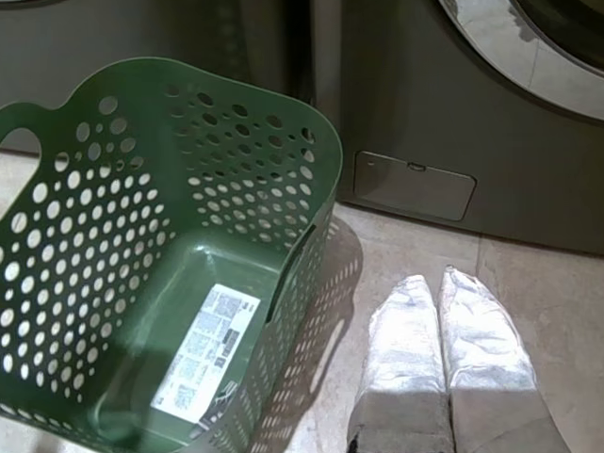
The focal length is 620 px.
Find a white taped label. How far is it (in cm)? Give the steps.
Pixel: (187, 389)
Edge pixels: (174, 415), (236, 291)
Size in pixels = sqrt((236 - 174)^2 + (415 - 291)^2) = 139 px
Actual size: about 19.1 cm
Distance = focal length * actual size / size in pixels = 620 * 19.1 / 139 = 85.2 cm
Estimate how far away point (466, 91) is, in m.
0.68
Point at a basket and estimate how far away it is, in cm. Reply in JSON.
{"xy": [107, 316], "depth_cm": 77.9}
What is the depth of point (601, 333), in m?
0.90
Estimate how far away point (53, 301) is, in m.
0.67
